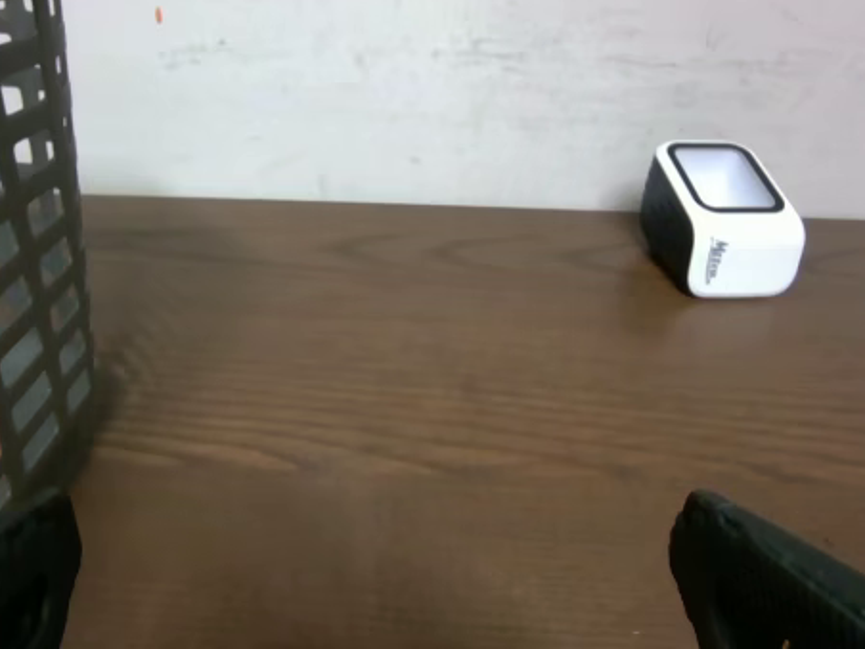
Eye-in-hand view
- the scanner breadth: 12 centimetres.
